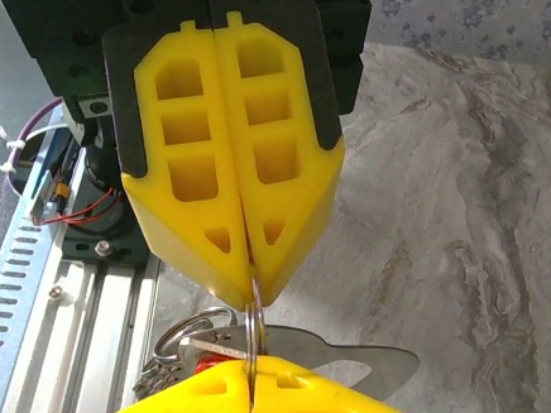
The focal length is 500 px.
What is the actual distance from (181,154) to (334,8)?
7.5cm

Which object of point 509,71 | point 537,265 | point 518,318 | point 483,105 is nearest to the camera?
point 518,318

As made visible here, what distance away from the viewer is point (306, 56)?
115 mm

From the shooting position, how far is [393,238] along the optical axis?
466mm

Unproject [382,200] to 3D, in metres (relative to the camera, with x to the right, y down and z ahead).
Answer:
(0.104, -0.006, 0.491)

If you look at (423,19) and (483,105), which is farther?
(423,19)

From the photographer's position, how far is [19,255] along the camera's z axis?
1.270 ft

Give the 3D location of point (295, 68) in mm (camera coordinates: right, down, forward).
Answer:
(4, -31, 112)

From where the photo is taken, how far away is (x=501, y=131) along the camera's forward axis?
0.58 meters

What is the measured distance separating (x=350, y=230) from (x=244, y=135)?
364 millimetres

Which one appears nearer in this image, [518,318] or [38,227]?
[38,227]

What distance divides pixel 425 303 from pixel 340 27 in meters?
0.33

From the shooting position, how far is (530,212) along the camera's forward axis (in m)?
0.52

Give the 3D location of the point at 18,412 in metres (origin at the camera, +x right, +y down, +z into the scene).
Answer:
(-0.174, 0.140, 0.323)

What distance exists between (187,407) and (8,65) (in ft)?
1.77

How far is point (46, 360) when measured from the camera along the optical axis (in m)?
0.35

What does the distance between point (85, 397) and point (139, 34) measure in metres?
0.30

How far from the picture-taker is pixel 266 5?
11.6 cm

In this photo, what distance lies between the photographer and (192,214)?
106 mm

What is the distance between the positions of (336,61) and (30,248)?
33.0 cm

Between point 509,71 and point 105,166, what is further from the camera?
point 509,71

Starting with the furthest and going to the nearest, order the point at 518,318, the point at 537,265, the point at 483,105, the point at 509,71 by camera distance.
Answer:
the point at 509,71 → the point at 483,105 → the point at 537,265 → the point at 518,318

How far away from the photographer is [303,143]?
0.363ft
